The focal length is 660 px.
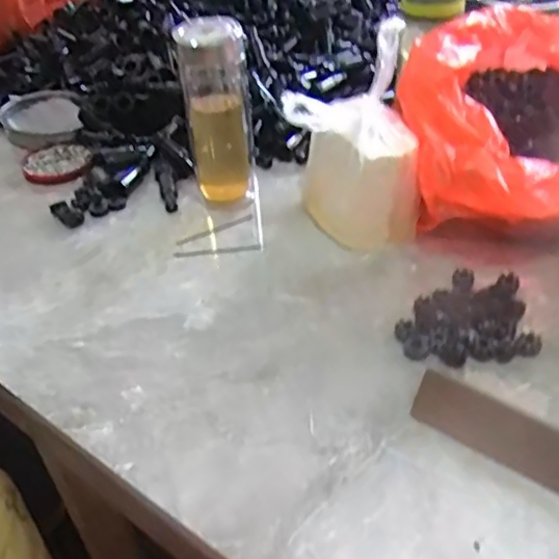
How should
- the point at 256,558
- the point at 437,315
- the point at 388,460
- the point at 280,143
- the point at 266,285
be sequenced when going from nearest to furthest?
the point at 256,558
the point at 388,460
the point at 437,315
the point at 266,285
the point at 280,143

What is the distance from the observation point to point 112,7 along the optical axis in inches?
36.64

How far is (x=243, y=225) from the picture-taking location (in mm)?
665

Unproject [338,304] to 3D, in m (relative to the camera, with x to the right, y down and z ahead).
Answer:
(0.051, 0.022, 0.563)

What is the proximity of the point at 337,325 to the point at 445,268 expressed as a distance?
0.13 m

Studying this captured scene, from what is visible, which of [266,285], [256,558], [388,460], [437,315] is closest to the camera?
[256,558]

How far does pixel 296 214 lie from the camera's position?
2.213ft

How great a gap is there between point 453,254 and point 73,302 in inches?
13.72

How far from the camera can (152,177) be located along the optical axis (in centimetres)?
72.9

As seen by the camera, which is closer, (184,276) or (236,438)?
(236,438)

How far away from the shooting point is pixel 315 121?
0.56 metres

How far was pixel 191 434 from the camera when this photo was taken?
0.47 m

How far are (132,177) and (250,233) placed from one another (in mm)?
165

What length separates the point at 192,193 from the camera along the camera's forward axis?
70.3 centimetres

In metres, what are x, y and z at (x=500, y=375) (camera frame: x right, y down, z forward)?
(0.167, 0.072, 0.491)

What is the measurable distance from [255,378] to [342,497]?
122mm

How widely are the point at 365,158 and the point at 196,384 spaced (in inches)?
9.60

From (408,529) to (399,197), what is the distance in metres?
0.30

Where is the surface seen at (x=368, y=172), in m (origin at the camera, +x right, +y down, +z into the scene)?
(0.080, -0.096, 0.583)

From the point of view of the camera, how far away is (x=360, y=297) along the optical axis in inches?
22.51

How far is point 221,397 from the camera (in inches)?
19.37

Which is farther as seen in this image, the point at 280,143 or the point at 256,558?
the point at 280,143

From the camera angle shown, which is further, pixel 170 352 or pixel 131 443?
pixel 170 352
